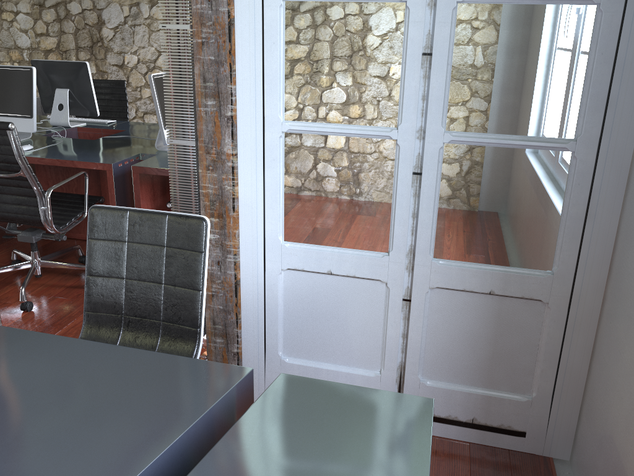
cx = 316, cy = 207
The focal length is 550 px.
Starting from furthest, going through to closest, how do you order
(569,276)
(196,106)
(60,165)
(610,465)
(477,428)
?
1. (60,165)
2. (477,428)
3. (196,106)
4. (569,276)
5. (610,465)

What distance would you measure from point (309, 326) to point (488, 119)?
101 centimetres

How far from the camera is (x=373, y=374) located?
2121mm

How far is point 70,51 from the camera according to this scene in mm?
5291

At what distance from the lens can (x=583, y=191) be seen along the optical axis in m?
1.73

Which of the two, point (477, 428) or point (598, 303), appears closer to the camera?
point (598, 303)

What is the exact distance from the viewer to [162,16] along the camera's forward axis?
4.97 m

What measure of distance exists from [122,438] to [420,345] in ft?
3.86

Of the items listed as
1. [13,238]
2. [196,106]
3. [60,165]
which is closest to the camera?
[196,106]

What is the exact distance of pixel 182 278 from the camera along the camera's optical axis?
1755 millimetres

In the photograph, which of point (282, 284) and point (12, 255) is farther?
point (12, 255)

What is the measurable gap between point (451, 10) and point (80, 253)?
2.81m

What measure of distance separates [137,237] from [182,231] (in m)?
0.16

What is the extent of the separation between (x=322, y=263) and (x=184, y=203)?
57 cm

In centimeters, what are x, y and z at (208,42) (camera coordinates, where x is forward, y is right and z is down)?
(187, -37, -56)

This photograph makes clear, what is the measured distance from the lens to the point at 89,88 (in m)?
4.10

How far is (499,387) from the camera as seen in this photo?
202 centimetres

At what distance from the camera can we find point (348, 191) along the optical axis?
1930 millimetres

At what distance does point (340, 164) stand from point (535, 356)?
0.97 metres

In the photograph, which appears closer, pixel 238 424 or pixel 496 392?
pixel 238 424

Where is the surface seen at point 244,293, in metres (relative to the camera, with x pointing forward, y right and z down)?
(2.14, -0.28, 0.34)

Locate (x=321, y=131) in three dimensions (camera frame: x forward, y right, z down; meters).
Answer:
(1.87, 0.01, -0.26)

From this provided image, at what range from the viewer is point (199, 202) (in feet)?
6.77
